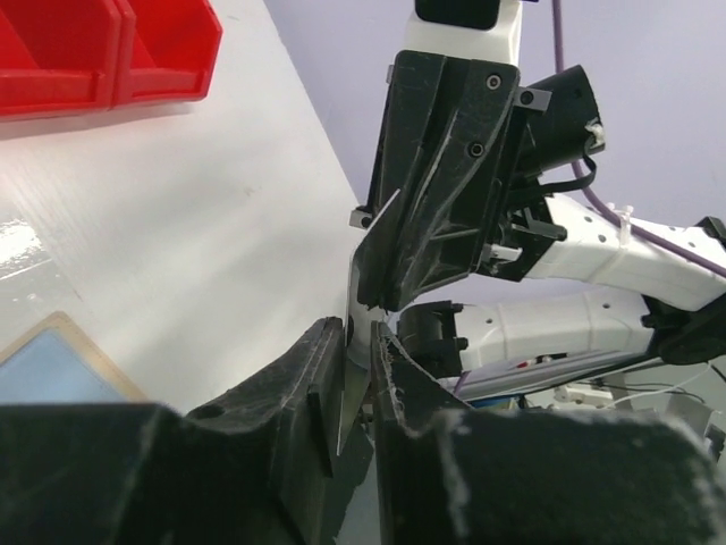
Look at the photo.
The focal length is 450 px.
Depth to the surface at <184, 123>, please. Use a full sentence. The surface at <184, 123> lies at roughly 42.7 cm from the camera.
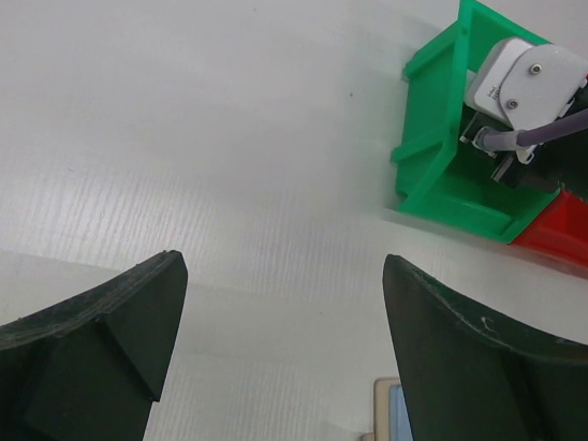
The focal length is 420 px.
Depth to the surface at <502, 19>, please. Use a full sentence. The surface at <502, 19> lies at roughly 34.8 cm from the camera.
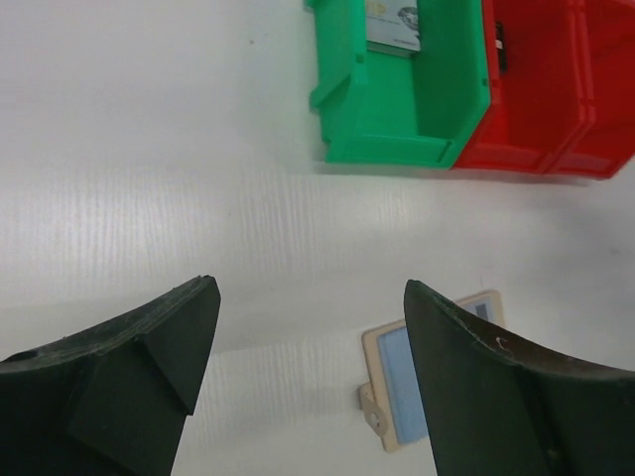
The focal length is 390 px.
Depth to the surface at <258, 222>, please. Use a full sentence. The surface at <258, 222> lies at roughly 29.6 cm from the camera.
